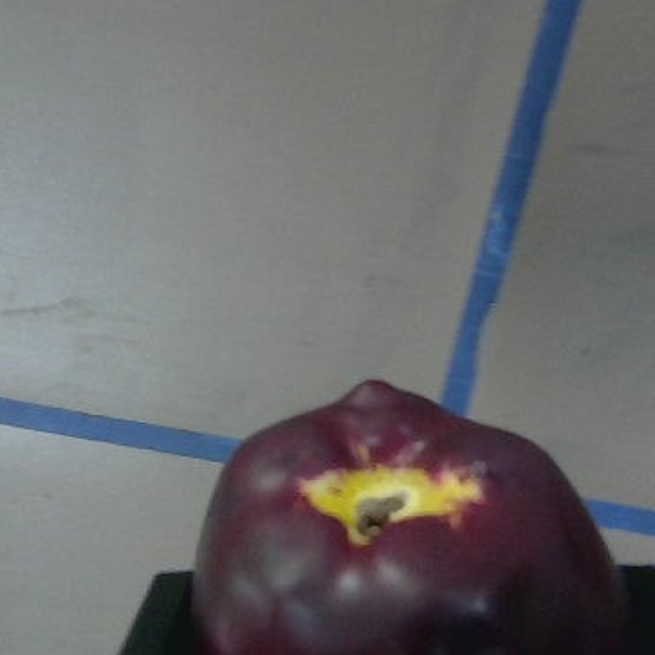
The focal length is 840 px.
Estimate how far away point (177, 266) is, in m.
0.261
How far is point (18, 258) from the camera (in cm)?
26.2
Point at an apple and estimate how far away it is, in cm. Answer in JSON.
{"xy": [406, 574], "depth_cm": 13.6}
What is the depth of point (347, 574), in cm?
13.7
